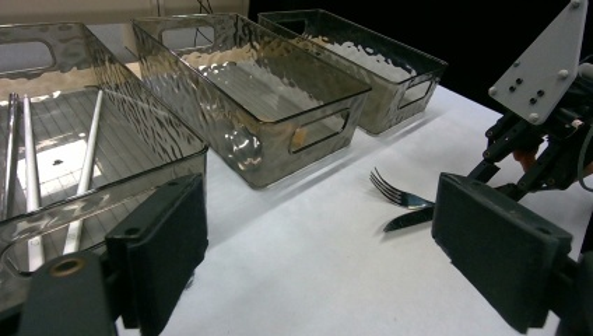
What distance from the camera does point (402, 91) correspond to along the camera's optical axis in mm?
366

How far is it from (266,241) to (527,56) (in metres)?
0.26

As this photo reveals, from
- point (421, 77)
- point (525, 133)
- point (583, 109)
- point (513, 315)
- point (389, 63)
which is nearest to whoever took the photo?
point (513, 315)

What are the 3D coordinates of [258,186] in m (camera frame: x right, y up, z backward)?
(-0.036, -0.018, -0.286)

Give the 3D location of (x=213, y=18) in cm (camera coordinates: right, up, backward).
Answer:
(-11.8, 21.2, -42.9)

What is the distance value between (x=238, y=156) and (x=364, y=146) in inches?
6.59

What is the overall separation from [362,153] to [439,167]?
0.10m

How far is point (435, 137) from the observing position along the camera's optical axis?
1.388 feet

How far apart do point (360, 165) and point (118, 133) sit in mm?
261

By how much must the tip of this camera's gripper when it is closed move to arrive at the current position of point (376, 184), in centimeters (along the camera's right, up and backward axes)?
(7.6, -0.9, -21.0)

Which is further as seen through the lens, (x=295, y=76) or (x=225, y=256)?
(x=295, y=76)

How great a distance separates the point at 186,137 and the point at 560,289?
220 millimetres

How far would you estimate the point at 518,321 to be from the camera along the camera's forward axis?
0.07 m

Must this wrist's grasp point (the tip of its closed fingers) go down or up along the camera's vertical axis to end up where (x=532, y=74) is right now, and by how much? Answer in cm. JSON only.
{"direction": "up", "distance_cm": 8.4}

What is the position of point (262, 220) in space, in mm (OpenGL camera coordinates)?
(-30, -45, -263)

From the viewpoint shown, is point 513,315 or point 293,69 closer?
point 513,315

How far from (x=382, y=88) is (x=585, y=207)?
0.911 ft

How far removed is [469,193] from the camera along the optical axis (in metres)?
0.08

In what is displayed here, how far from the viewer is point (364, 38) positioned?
51.9cm

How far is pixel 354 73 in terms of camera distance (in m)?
0.38

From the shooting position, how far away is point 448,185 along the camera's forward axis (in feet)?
0.29

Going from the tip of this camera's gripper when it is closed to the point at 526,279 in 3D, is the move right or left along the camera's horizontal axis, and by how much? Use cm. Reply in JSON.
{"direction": "right", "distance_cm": 4.0}

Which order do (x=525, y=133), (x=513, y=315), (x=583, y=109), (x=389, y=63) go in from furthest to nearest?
(x=389, y=63) > (x=525, y=133) > (x=583, y=109) > (x=513, y=315)

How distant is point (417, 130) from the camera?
1.412 feet

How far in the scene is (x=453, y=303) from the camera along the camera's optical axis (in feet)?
0.77

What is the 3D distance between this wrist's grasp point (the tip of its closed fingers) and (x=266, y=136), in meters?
0.14
